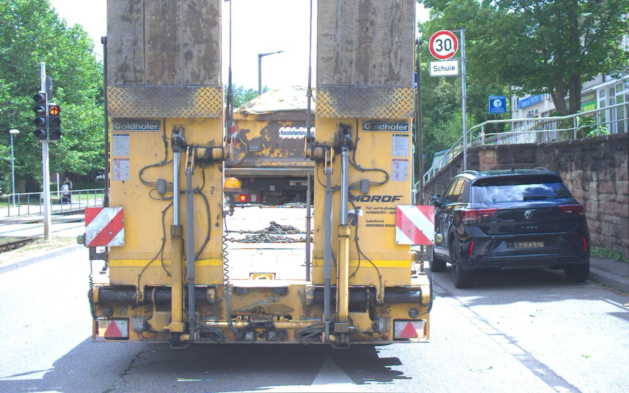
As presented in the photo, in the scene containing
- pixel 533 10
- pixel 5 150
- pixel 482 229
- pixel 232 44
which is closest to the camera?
pixel 232 44

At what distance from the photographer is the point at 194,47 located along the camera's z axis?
8.06 m

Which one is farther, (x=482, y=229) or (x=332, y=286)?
(x=482, y=229)

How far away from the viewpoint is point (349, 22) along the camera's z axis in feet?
26.7

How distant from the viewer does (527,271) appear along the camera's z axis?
14508mm

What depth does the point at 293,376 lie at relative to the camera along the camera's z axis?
863 centimetres

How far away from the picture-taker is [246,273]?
8797mm

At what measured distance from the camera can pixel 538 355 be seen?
9630 millimetres

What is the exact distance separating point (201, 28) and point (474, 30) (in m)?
18.8

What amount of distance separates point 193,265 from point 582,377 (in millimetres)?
3077

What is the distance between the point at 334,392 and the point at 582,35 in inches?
712

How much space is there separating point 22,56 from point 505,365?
2411 inches

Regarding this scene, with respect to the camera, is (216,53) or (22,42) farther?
(22,42)

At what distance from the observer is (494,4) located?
2519 cm

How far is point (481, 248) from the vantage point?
47.5 feet

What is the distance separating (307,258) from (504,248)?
5.64 meters

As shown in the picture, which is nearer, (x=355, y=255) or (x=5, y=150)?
(x=355, y=255)

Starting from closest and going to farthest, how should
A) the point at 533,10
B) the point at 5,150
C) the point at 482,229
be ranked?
the point at 482,229 → the point at 533,10 → the point at 5,150

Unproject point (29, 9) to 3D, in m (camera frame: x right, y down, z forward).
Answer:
(-16.39, -10.51, 65.03)

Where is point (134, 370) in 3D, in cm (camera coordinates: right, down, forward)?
(-136, 135, 855)

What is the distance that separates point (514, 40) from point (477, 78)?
2102mm

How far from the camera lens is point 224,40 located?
26.3 feet

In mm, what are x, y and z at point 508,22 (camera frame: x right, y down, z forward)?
(4232, -3648, 24203)
